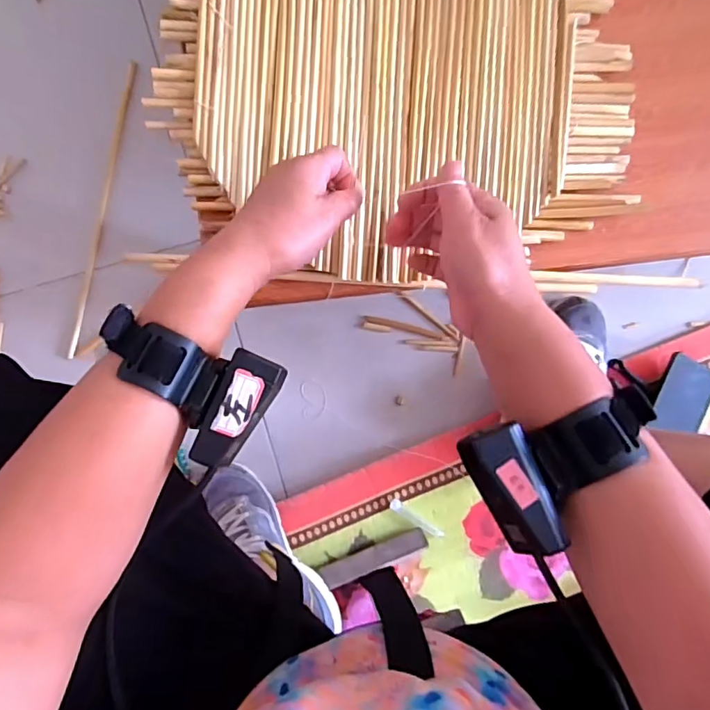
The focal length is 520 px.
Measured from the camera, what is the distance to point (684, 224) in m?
0.510

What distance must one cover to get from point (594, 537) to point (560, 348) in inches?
4.02

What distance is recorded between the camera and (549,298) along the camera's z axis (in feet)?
2.505

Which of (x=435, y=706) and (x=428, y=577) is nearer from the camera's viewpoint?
(x=435, y=706)

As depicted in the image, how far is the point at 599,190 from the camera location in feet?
1.588

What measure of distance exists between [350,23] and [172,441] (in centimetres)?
38.8

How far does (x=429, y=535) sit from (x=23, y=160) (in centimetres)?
74.2

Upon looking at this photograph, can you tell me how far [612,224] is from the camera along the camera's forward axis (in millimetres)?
503

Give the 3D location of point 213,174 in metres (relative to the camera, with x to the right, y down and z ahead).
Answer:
(-0.125, -0.158, 0.432)

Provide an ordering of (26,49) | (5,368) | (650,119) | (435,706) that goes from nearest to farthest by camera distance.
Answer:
(435,706) < (5,368) < (650,119) < (26,49)

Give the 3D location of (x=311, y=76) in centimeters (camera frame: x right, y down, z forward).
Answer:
(-3.9, -24.8, 43.6)

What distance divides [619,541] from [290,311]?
0.483 meters

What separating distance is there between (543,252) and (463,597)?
0.482 meters

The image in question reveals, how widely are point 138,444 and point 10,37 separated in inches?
27.32

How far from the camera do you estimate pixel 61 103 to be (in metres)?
0.658

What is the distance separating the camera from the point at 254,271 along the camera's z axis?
12.13 inches

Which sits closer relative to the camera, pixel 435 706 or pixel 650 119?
pixel 435 706

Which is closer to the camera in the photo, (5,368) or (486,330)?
(486,330)

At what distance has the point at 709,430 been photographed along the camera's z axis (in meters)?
0.774

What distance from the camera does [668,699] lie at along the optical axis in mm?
279

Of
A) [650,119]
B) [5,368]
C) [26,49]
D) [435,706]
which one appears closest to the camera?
[435,706]

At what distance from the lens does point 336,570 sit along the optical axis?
69.7 cm

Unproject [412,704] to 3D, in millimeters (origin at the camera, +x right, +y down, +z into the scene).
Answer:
(27, 174, 280)
